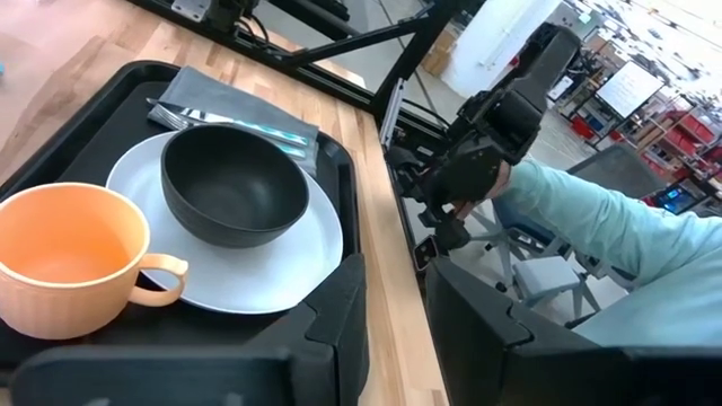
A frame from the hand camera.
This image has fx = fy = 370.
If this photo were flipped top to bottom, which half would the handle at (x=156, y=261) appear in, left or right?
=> left
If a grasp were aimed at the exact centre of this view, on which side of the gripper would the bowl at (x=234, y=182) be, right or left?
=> left
